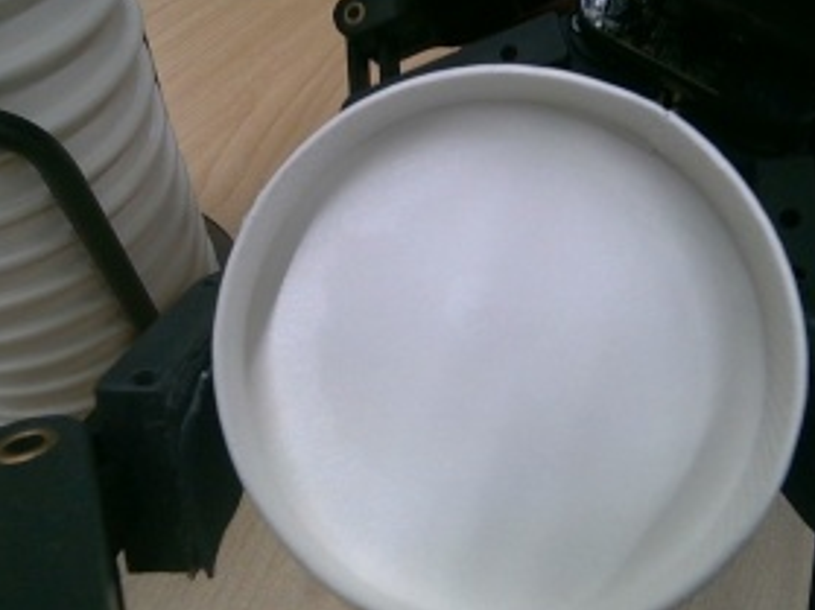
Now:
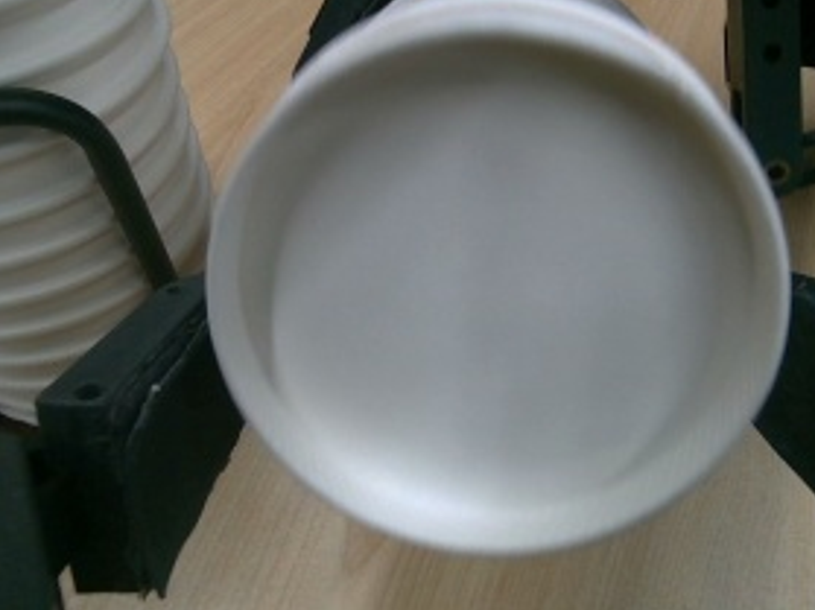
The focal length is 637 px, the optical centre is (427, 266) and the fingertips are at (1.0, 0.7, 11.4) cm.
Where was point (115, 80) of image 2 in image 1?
[76, 92]
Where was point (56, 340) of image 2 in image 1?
[22, 350]
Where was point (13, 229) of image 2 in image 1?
out of view
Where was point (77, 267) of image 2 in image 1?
[38, 280]
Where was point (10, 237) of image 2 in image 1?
out of view
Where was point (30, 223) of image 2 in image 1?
out of view
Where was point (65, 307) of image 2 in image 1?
[28, 319]
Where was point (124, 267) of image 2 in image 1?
[87, 281]
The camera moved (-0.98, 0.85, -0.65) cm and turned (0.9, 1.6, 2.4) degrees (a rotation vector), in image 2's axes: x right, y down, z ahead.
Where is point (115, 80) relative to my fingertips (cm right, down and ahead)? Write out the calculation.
Same point in image 1: (76, 92)
Lens distortion: small
Corrected for the turn = (76, 92) rotated by (-0.9, -1.6, -2.4) degrees = (47, 115)
Parallax in x = 47 − 115 = -68 px
Pixels from centre = 47 − 427 = -380 px
Depth = (focal length × move right − pixels from centre × move ahead) ÷ parallax = (637 × (-0.98) − (-380) × (-0.65)) ÷ (-68) = (-624.26 − 247) ÷ (-68) = -871.26 ÷ (-68) = 12.8 cm
Right of the camera = (x − centre x) × depth ÷ focal length = (115 − 427) × 12.8 ÷ 637 = -6.3 cm
Down from the camera = (y − centre y) × depth ÷ focal length = (80 − 266) × 12.8 ÷ 637 = -3.7 cm
From the fingertips = (right, down, depth) − fingertips = (-6.3, -3.7, 12.8) − (1.0, 0.7, 11.4) = (-7.3, -4.4, 1.4) cm
Between the fingers? no
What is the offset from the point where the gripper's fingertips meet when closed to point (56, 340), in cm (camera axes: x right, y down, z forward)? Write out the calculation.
Same point in image 1: (22, 350)
Lens distortion: small
Corrected for the turn = (22, 350) rotated by (-0.9, -1.6, -2.4) degrees = (0, 379)
Parallax in x = 0 − 56 = -56 px
Pixels from centre = 0 − 427 = -427 px
Depth = (focal length × move right − pixels from centre × move ahead) ÷ parallax = (637 × (-0.98) − (-427) × (-0.65)) ÷ (-56) = (-624.26 − 277.55) ÷ (-56) = -901.81 ÷ (-56) = 16.1 cm
Right of the camera = (x − centre x) × depth ÷ focal length = (56 − 427) × 16.1 ÷ 637 = -9.4 cm
Down from the camera = (y − centre y) × depth ÷ focal length = (340 − 266) × 16.1 ÷ 637 = 1.9 cm
From the fingertips = (right, down, depth) − fingertips = (-9.4, 1.9, 16.1) − (1.0, 0.7, 11.4) = (-10.4, 1.2, 4.7) cm
Between the fingers? no
